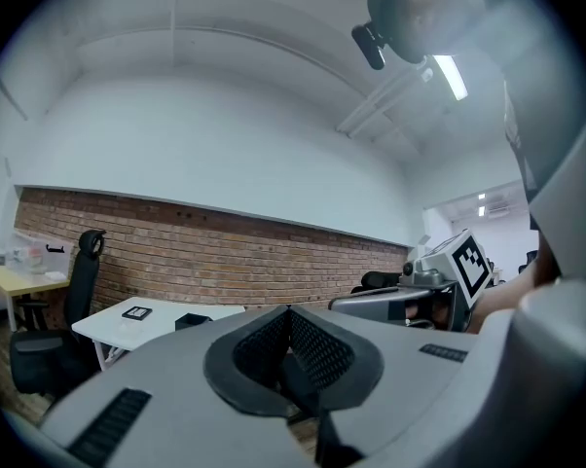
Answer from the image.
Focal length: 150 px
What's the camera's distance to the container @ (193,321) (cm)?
Approximately 53.2 cm.
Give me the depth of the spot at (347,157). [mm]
Approximately 1578 mm.
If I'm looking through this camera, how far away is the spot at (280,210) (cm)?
Approximately 108.5 cm.
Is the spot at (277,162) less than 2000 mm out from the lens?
Yes.
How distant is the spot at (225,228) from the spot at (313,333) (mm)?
Approximately 1065 mm.
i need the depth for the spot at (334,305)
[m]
Approximately 0.146 m.
